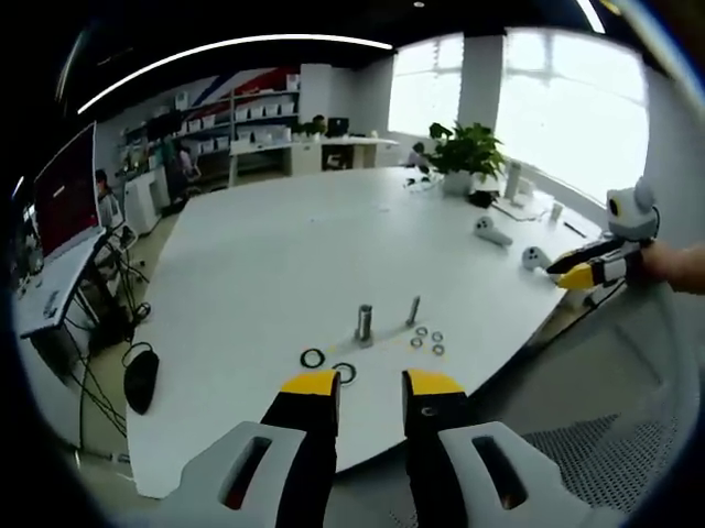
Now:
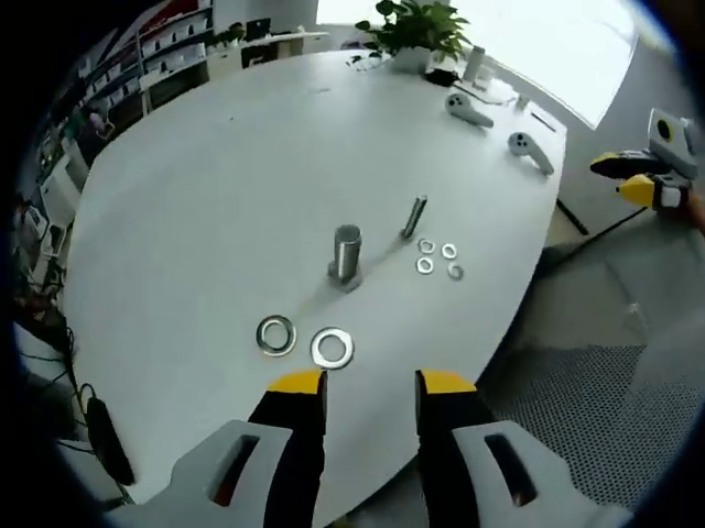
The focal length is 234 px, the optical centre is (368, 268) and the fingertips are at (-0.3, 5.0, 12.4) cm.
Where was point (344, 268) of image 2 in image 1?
[362, 332]
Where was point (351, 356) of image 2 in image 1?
[358, 379]
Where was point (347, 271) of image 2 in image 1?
[364, 333]
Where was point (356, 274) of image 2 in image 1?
[369, 337]
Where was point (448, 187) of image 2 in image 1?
[453, 294]
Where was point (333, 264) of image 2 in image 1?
[357, 330]
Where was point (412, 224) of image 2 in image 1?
[412, 316]
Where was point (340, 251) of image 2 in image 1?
[360, 317]
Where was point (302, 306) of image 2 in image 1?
[331, 348]
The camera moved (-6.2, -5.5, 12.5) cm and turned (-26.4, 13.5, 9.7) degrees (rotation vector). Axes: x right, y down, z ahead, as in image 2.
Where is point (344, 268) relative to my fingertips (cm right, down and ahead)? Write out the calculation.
Match in image 1: (362, 332)
Lens distortion: small
Corrected for the turn = (362, 332) rotated by (26.4, -13.5, -9.7) degrees = (307, 227)
Shift in y = 227 - 268 = -41 px
Pixels from centre = 227 - 268 = -41 px
Depth = (focal length * move down - pixels from centre * move ahead) / shift = (234 * (-5.5) - (-41) * 12.5) / (-41) = (-1287 - (-512.5)) / (-41) = -774.5 / (-41) = 18.9 cm
Right of the camera = (x - centre x) * depth / focal length = (344 - 368) * 18.9 / 234 = -1.9 cm
Down from the camera = (y - centre y) * depth / focal length = (268 - 268) * 18.9 / 234 = 0.0 cm
Offset = (right, down, depth) - fingertips = (-1.9, 0.0, 18.9) - (-0.3, 5.0, 12.4) = (-1.6, -5.0, 6.5) cm
Between the fingers? no
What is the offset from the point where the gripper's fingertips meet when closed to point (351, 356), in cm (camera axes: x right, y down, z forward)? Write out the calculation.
Match in image 1: (358, 379)
Lens distortion: too large to triangulate
Depth by eye: about 18.4 cm
Right of the camera: about -1.4 cm
Down from the camera: about 7.4 cm
Offset = (right, down, depth) - fingertips = (-1.4, 7.4, 18.4) - (-0.3, 5.0, 12.4) = (-1.1, 2.4, 6.0) cm
Between the fingers? no
